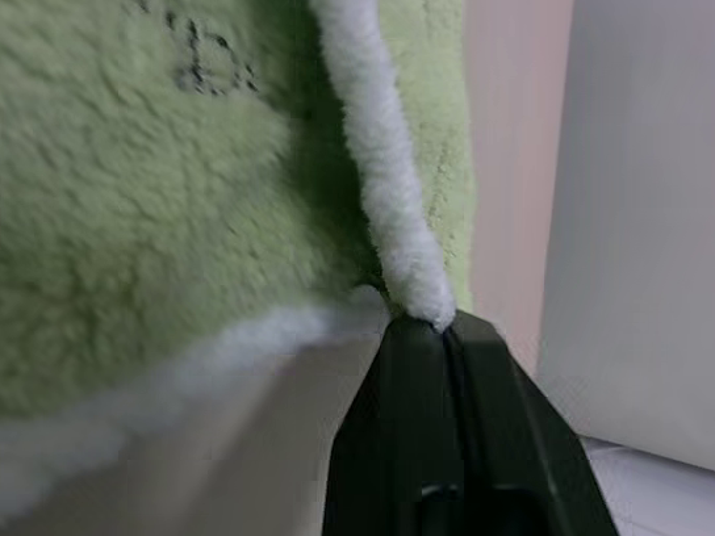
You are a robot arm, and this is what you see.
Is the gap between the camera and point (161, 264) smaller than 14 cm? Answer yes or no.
Yes.
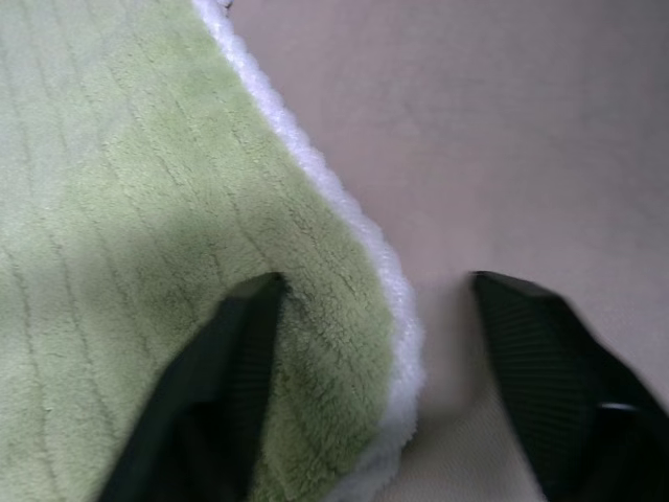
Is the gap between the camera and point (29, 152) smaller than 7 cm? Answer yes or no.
No.
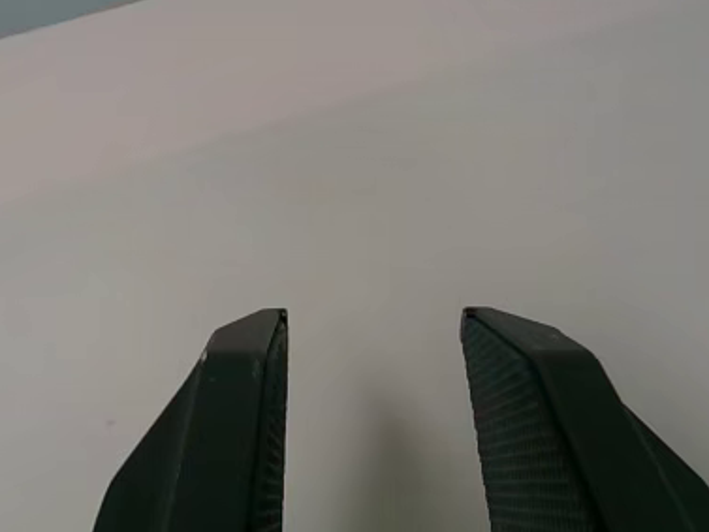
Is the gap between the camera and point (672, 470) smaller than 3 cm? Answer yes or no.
No.
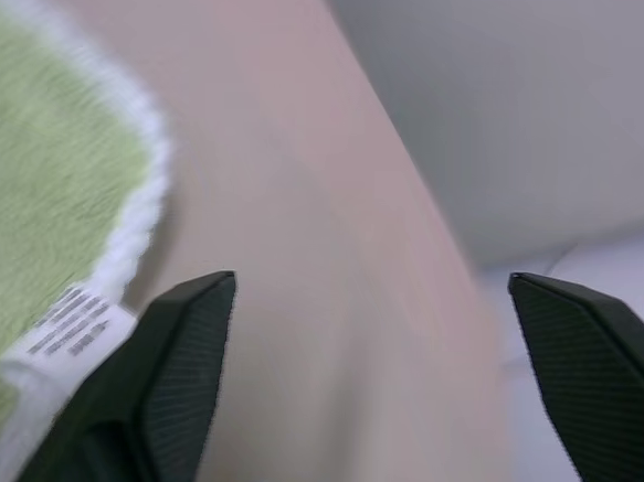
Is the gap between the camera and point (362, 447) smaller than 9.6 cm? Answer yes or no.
No.
